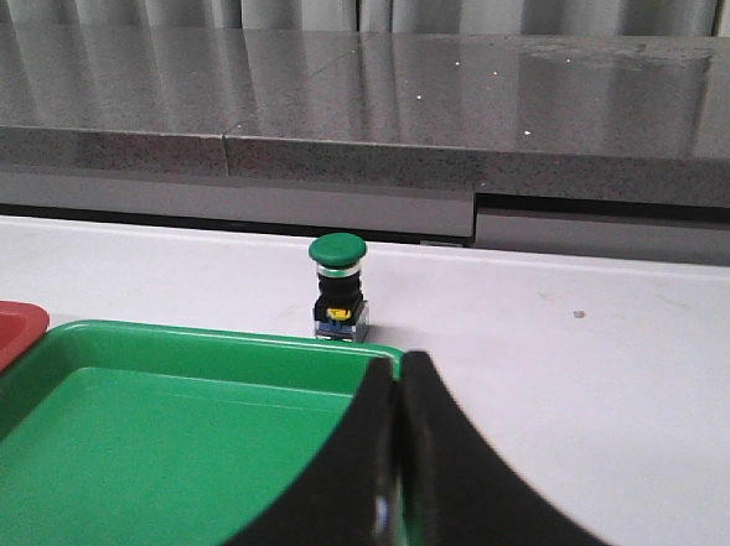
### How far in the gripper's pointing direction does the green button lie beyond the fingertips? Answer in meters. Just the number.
0.270

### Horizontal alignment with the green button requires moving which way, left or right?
left

